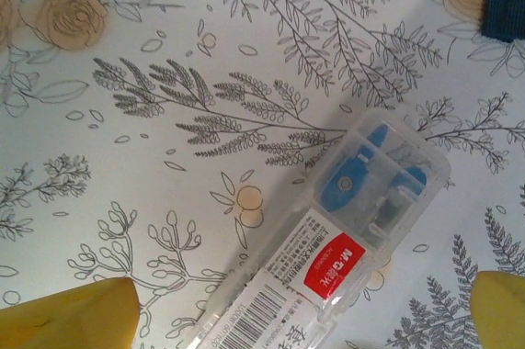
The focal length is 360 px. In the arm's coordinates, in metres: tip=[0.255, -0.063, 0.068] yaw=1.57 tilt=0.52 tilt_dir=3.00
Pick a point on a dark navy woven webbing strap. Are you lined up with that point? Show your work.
Dark navy woven webbing strap: pixel (521, 10)
Spot straight below the gripper: (295, 262)
Offset right in the picture ≈ 0.098 m
Offset up in the picture ≈ 0.101 m
Picture right, in the arm's axes = (cos(yaw), sin(yaw)) = (cos(1.57), sin(1.57)) = (0.001, 1.000)
Picture up, in the arm's axes = (-sin(yaw), cos(yaw)) = (-1.000, 0.001)
Move = offset right · picture right + offset up · picture up = 0.098 · (0.001, 1.000) + 0.101 · (-1.000, 0.001) = (-0.101, 0.098) m
Target = tip + move = (0.255, -0.063) + (-0.101, 0.098) = (0.154, 0.035) m
Distance to move = √((-0.101)² + 0.098²) = 0.141 m
Lined up (within 0.02 m)? 0.141 ≥ 0.02, so no
